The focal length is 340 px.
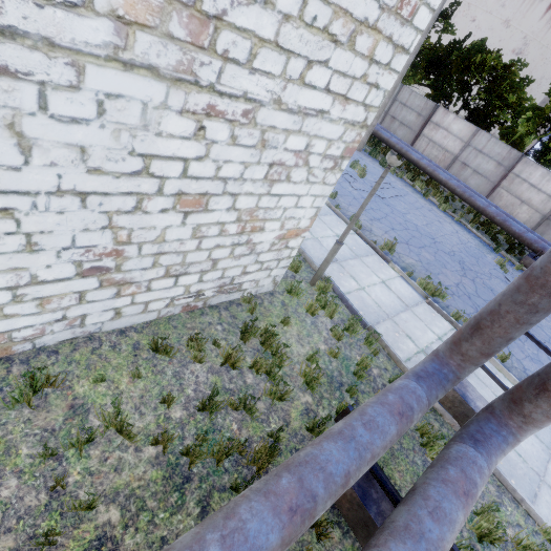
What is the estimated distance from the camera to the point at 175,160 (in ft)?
11.7

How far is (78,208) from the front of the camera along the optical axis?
336 cm

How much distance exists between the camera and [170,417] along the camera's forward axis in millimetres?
4523

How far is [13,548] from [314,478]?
2.80m

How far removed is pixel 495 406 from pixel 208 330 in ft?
14.8

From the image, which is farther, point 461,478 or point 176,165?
point 461,478

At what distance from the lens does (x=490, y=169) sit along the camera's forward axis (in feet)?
60.7

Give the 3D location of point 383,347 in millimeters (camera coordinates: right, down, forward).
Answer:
(2325, 1538, 7236)

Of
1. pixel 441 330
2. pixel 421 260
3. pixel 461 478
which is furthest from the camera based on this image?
pixel 421 260

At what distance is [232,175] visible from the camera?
13.8 ft

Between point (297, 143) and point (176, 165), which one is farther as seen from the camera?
point (297, 143)

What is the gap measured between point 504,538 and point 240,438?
13.2ft

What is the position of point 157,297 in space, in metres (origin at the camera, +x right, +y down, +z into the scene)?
(-1.77, 0.32, 5.13)

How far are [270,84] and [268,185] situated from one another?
139cm

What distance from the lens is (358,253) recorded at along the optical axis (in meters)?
9.95

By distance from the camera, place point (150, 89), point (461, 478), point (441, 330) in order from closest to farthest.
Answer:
point (150, 89) < point (461, 478) < point (441, 330)

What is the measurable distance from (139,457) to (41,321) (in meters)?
2.01

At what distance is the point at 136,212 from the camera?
12.4 ft

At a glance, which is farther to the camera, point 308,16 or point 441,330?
point 441,330

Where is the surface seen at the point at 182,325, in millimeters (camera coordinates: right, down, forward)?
(-1540, 820, 5618)

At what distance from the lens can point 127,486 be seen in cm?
383

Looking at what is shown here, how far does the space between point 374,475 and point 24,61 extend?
5.40 metres

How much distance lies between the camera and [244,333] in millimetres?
5951
